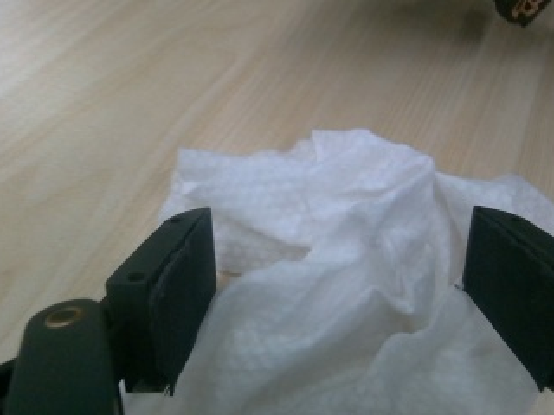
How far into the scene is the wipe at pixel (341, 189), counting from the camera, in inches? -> 4.5 inches
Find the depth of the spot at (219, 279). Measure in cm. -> 10.4 centimeters
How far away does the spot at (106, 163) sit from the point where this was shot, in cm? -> 13.7 centimeters
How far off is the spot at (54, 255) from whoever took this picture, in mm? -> 121 millimeters
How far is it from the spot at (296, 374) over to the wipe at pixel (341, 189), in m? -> 0.054 meters
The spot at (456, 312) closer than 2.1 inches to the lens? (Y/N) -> N
